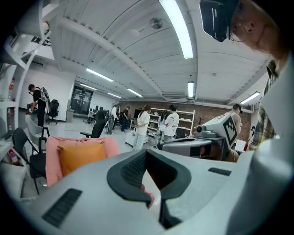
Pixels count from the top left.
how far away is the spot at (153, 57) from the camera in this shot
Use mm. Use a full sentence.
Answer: The spot at (153, 57) sits 1617 millimetres from the camera.
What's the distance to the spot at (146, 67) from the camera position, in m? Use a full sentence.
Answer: The z-distance from the camera to the spot at (146, 67) is 2.133 metres.
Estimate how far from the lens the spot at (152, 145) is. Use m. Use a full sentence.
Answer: In this image, the depth of the spot at (152, 145) is roughly 2.960 metres.
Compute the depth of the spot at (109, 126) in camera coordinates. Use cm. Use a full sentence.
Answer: The z-distance from the camera to the spot at (109, 126) is 309.8 centimetres.
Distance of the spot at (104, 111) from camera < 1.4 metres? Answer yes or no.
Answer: yes
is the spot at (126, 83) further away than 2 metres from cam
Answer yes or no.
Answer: yes
